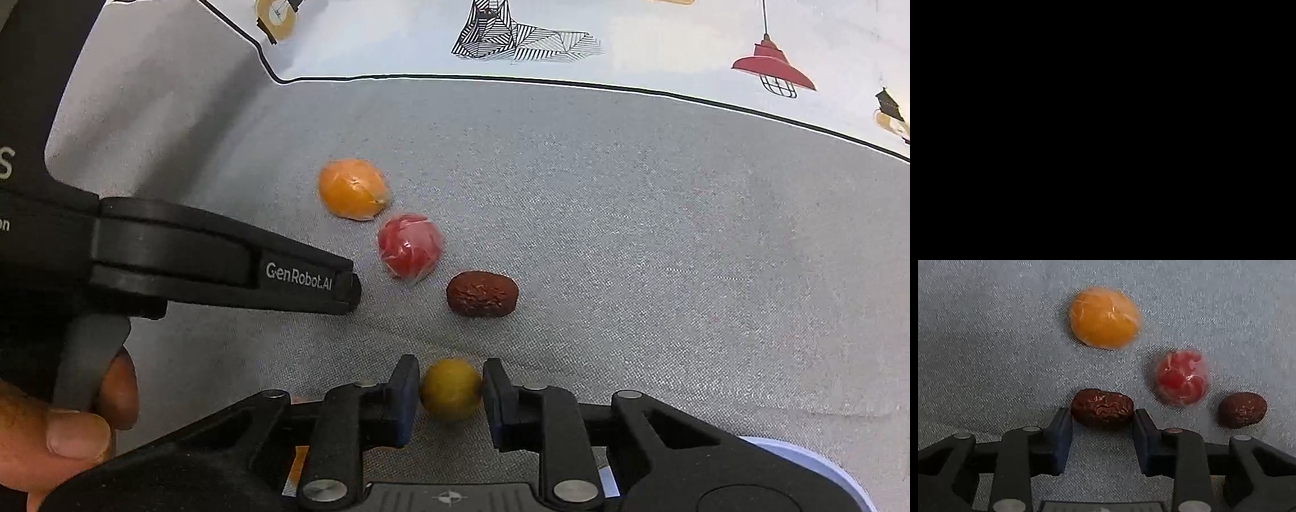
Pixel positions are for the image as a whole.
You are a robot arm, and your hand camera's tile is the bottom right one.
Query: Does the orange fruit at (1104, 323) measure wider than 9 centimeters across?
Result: No.
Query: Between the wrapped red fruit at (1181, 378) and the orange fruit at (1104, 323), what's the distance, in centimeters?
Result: roughly 5.2 centimeters
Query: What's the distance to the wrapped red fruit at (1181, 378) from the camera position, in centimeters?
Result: Estimated at 16.6 centimeters.
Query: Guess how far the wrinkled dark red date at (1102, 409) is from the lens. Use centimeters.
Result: Depth: 15.1 centimeters.
